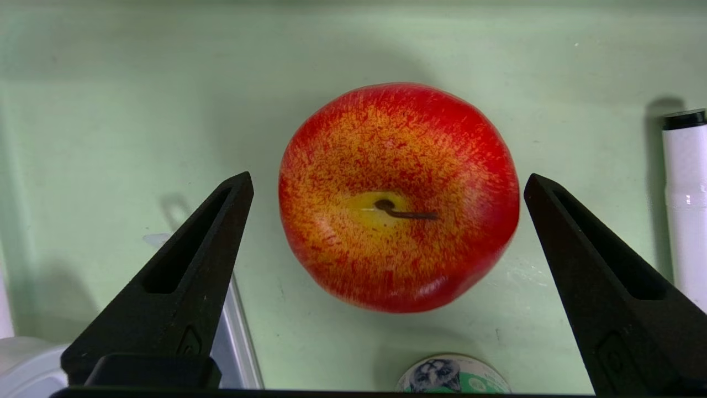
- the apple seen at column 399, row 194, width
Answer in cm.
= 7
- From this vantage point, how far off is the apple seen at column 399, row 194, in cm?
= 10
